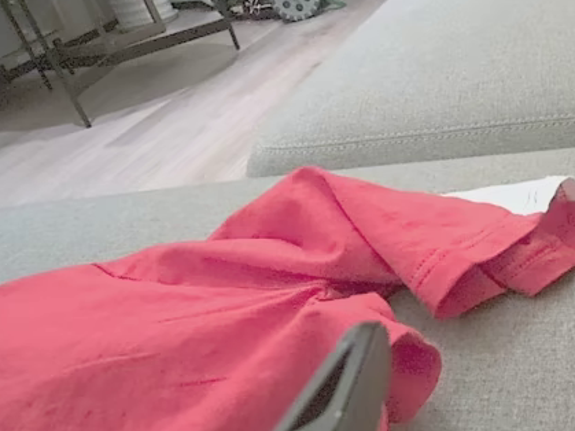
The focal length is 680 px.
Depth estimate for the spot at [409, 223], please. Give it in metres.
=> About 0.296 m from the camera.
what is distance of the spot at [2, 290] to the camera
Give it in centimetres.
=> Around 36.4 cm.
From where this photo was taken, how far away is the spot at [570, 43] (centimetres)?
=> I'd estimate 64.8 cm.
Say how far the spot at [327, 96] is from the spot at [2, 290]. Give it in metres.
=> Around 0.437 m.
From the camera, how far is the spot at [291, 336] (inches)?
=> 9.9 in or so.
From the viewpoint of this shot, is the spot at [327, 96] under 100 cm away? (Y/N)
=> Y
